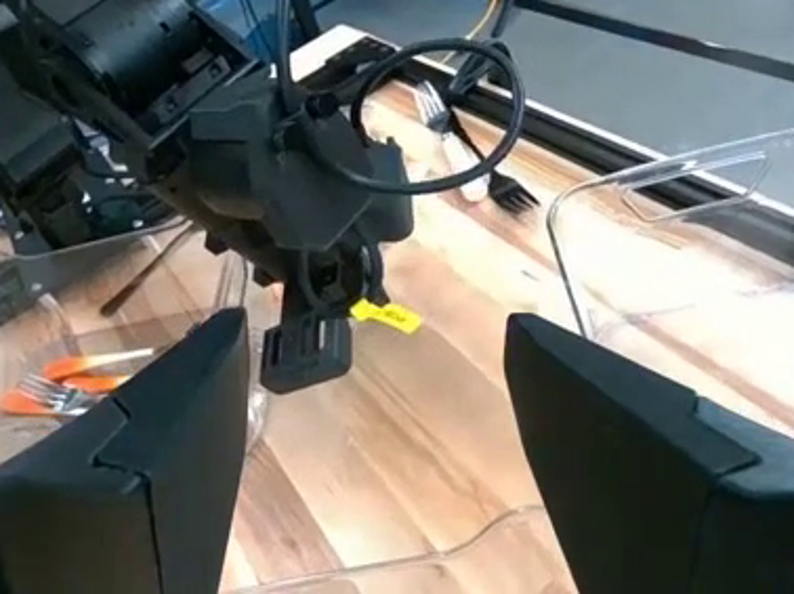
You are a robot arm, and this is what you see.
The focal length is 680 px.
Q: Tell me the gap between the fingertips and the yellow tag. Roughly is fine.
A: 37 centimetres.
